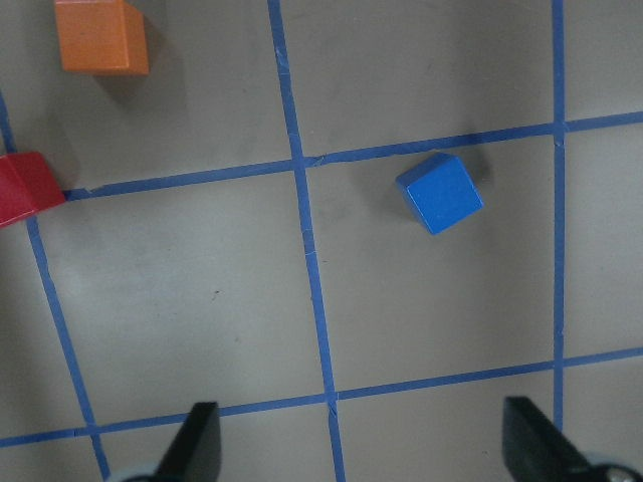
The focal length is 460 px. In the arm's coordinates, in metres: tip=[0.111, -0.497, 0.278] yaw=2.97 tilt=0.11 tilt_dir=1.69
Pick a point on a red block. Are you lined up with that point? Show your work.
Red block: pixel (30, 191)
Going straight down, the gripper lands at: (327, 244)
Offset right in the image ≈ -0.239 m
Offset up in the image ≈ 0.060 m
Image right, in the arm's axes = (cos(yaw), sin(yaw)) = (cos(2.97), sin(2.97)) = (-0.985, 0.171)
Image up, in the arm's axes = (-sin(yaw), cos(yaw)) = (-0.171, -0.985)
Move = offset right * image right + offset up * image up = -0.239 * (-0.985, 0.171) + 0.060 * (-0.171, -0.985) = (0.225, -0.100) m
New position = tip + move = (0.111, -0.497) + (0.225, -0.100) = (0.336, -0.597) m
Length of the move = sqrt(0.225^2 + (-0.100)^2) = 0.246 m
Lined up (within 0.02 m)? 0.246 >= 0.02, so no
